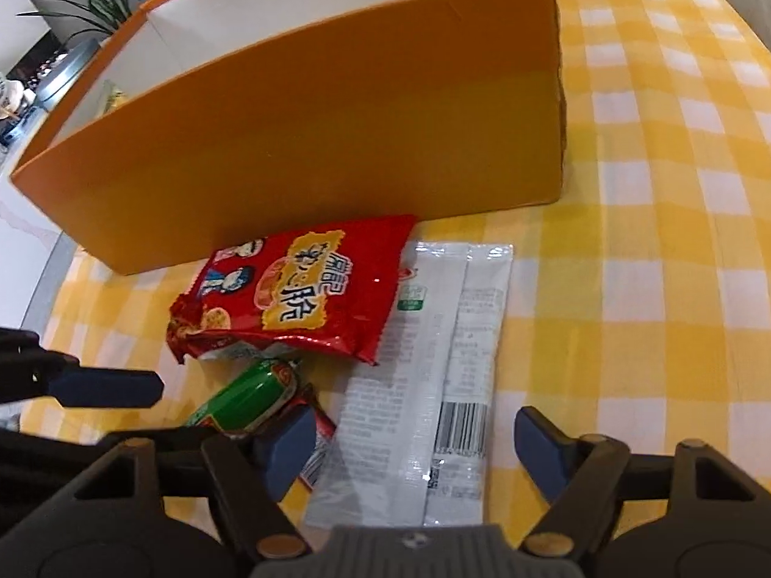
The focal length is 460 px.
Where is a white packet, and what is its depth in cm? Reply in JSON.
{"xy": [455, 491], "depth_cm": 14.4}
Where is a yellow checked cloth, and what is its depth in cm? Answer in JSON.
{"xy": [706, 284], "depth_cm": 17.3}
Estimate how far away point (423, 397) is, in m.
0.17
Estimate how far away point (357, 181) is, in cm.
20.2
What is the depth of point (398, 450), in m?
0.15
